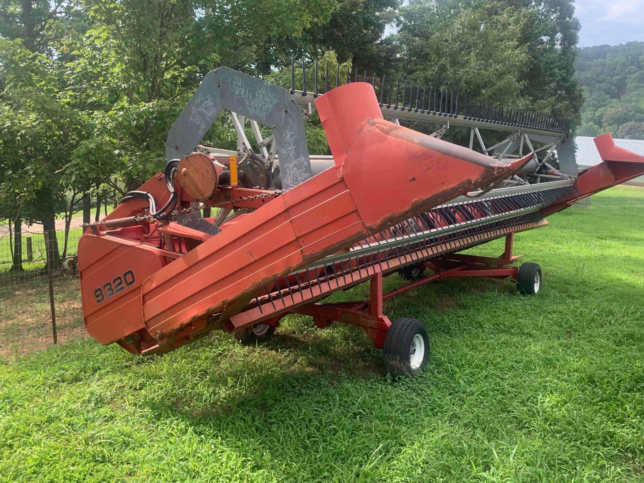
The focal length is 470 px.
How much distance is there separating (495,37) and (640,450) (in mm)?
15178

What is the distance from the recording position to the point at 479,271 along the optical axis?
264 inches

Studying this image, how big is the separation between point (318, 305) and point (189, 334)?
5.06 ft

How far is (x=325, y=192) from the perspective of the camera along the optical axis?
2408 millimetres

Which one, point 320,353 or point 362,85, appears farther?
point 320,353

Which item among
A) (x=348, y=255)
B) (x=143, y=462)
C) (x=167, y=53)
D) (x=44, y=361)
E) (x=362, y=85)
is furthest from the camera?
(x=167, y=53)

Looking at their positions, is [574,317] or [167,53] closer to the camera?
[574,317]

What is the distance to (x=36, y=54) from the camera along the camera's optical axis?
6480 millimetres

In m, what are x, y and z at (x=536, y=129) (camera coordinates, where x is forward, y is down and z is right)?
(7.14, -1.72, 3.28)

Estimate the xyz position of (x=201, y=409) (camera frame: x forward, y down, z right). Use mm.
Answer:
(3712, 1325, -957)

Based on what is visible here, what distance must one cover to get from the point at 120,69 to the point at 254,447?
19.3 feet

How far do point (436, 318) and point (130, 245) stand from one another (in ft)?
12.7

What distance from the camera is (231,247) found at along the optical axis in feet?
8.95

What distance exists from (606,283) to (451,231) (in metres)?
4.18

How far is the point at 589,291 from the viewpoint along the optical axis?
711 centimetres

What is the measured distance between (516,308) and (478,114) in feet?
8.47

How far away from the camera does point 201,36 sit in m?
7.37

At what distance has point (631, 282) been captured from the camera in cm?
771

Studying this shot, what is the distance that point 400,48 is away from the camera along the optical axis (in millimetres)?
17909

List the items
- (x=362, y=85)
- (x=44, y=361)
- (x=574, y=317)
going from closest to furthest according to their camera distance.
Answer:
(x=362, y=85) → (x=44, y=361) → (x=574, y=317)

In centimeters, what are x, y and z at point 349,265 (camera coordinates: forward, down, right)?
(394, 21, 23)

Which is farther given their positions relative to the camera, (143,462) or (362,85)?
(143,462)

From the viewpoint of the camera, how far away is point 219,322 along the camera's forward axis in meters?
3.32
